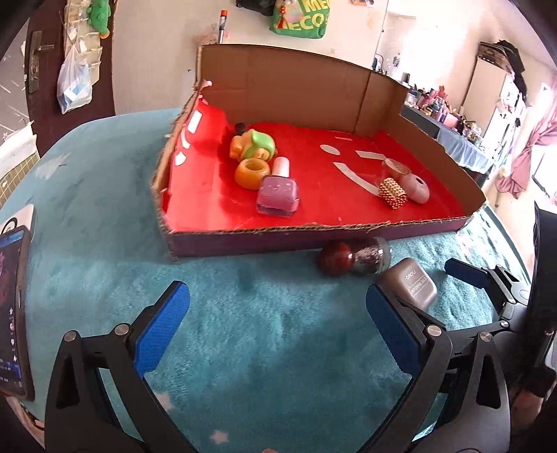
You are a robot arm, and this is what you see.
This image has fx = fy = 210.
Let me know the depth of the surface at (x=218, y=379). Report lengths in cm.
9.4 cm
Determine whether the surface at (x=250, y=119) or the surface at (x=409, y=298) is closer to the camera.
the surface at (x=409, y=298)
Length of the straight line joining the surface at (x=322, y=268) and the surface at (x=250, y=119) in cm?
27.4 cm
